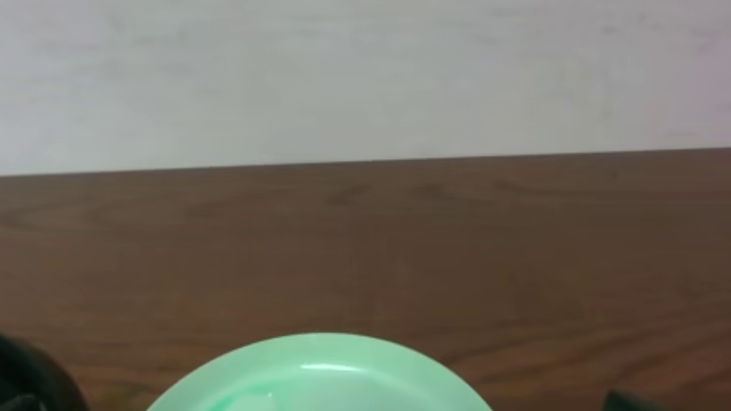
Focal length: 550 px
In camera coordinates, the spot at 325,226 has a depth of 49.0 centimeters.
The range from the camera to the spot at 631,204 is 52.4 centimeters.
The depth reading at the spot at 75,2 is 51.9 centimeters.
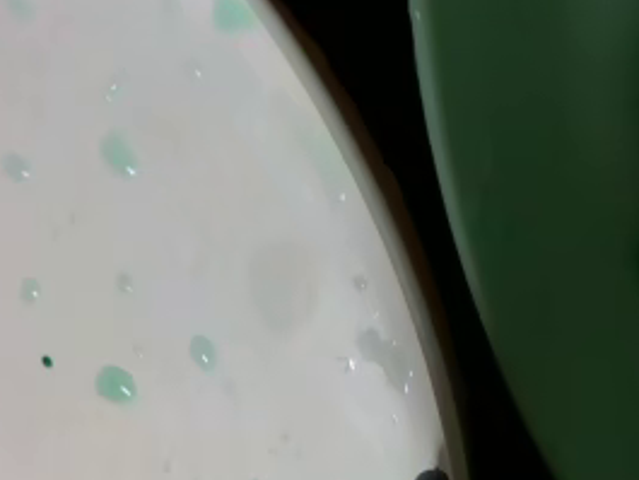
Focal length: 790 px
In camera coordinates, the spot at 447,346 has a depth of 9.1 centimeters.
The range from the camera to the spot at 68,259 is 11.8 centimeters.
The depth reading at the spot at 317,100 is 9.3 centimeters.
